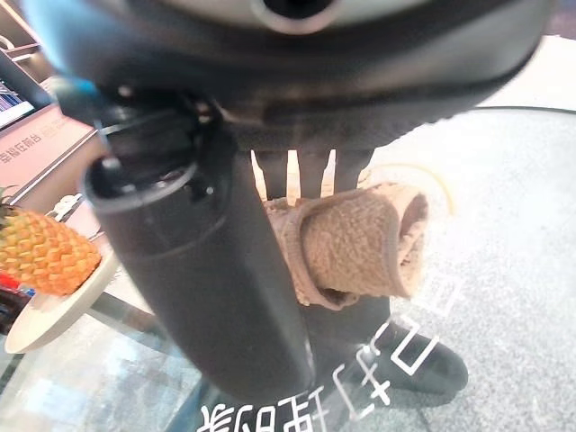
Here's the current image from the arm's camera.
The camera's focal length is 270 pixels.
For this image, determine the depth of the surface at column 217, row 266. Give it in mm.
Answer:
70 mm
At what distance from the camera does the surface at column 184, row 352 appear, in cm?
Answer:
8.2 cm
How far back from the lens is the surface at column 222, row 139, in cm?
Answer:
6.3 cm
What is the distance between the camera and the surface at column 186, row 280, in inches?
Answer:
2.7 in
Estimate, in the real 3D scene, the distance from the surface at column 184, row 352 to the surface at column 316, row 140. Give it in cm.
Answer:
7.2 cm
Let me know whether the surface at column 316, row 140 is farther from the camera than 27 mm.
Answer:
Yes
